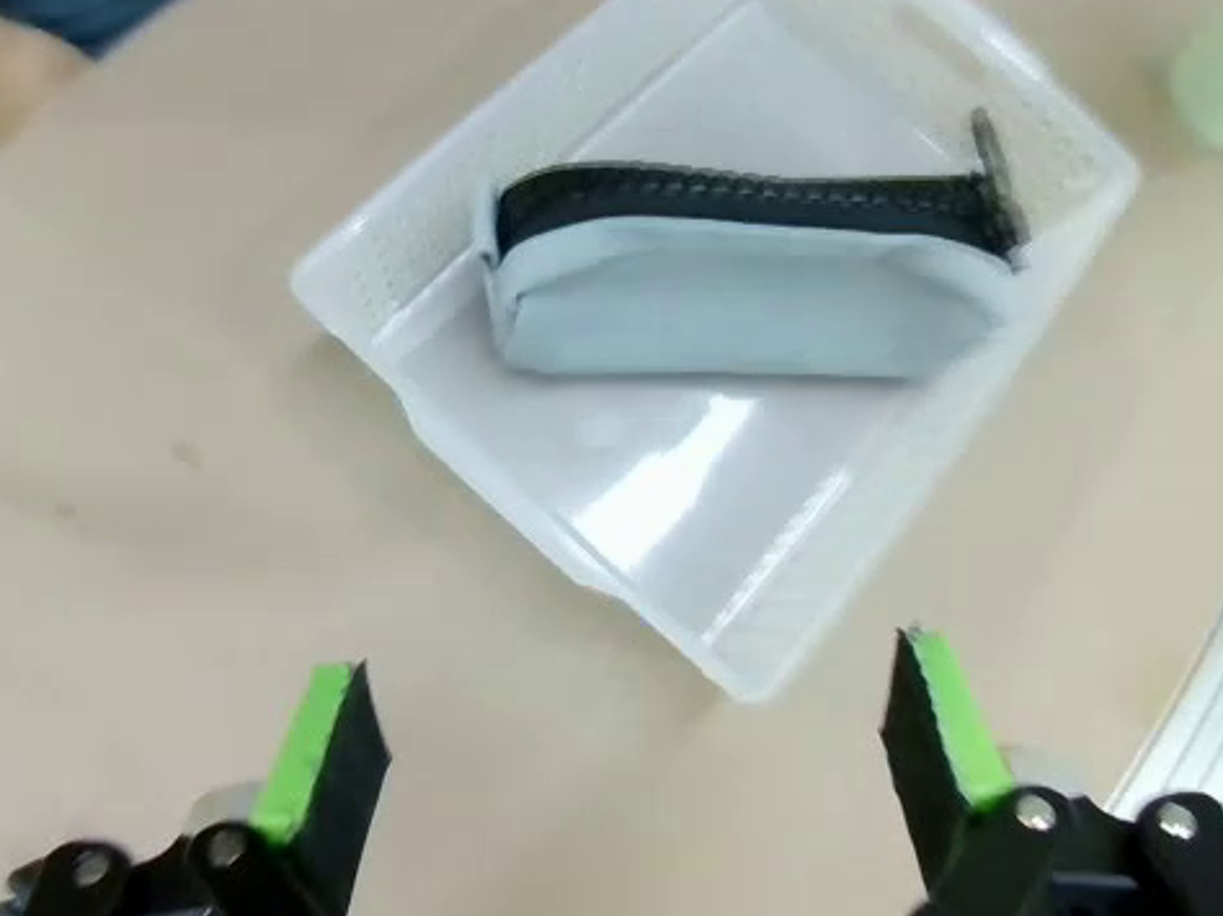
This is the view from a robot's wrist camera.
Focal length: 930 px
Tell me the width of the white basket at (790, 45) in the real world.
20.9 centimeters

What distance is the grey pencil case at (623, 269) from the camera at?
31.2 centimeters

